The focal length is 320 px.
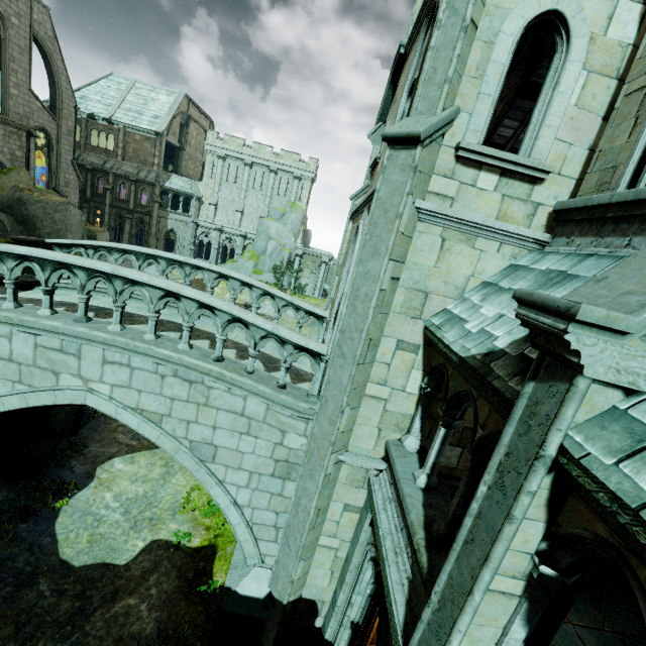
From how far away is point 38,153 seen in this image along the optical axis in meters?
36.9

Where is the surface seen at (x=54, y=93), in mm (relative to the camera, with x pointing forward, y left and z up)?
(28484, 23722, 20251)

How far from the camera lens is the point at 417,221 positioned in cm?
525

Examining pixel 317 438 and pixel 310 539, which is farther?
pixel 310 539

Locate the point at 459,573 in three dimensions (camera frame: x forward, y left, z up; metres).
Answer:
(2.99, -1.26, -2.32)

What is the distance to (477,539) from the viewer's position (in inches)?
112

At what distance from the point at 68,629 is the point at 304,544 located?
6.13 m

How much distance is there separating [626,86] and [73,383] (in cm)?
1031

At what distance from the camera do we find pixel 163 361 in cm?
613

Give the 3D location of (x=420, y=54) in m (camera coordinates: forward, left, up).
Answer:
(7.61, -2.29, 6.33)

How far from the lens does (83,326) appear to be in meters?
6.05

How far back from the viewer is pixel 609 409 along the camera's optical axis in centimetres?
230

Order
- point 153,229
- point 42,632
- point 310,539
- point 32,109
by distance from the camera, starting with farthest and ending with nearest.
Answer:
point 153,229, point 32,109, point 42,632, point 310,539

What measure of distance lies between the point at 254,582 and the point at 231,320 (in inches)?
232

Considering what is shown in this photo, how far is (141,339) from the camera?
616 centimetres

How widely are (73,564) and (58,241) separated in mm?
8596

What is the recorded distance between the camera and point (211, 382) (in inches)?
248

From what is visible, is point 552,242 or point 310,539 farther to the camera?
point 310,539

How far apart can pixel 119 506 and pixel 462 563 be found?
11273 mm

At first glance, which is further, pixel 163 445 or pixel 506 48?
pixel 163 445

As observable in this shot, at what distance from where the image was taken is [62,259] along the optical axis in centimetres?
582

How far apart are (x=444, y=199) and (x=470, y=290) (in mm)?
1565

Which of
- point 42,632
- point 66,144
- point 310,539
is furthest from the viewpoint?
point 66,144
